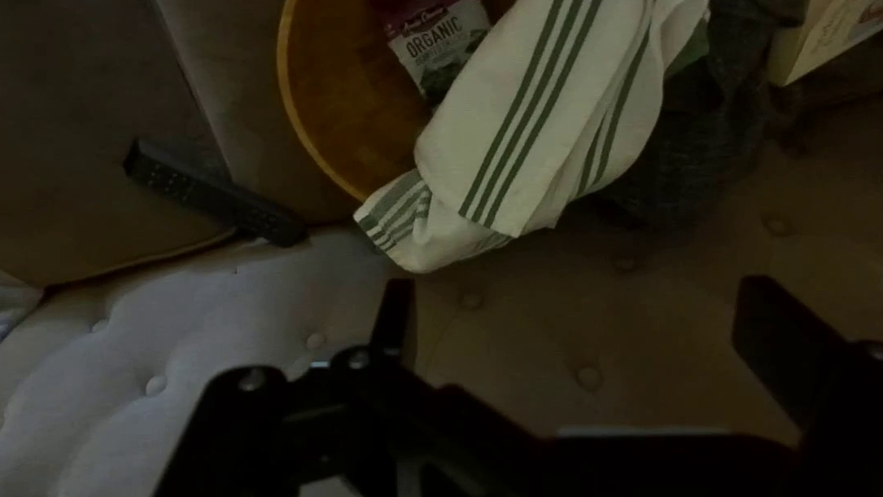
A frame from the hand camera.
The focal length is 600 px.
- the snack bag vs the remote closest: snack bag
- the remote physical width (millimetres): 45
